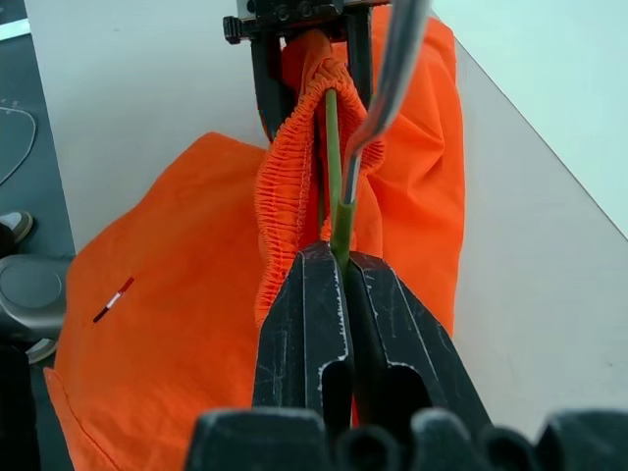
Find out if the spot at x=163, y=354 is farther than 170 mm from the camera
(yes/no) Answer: Yes
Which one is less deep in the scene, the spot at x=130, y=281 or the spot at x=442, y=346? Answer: spot at x=442, y=346
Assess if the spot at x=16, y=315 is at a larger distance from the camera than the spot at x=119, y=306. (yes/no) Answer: Yes
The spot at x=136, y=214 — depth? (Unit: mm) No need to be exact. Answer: 273
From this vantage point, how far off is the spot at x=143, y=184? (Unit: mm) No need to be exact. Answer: 311
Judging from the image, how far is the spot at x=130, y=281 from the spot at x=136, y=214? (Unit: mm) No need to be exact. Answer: 49
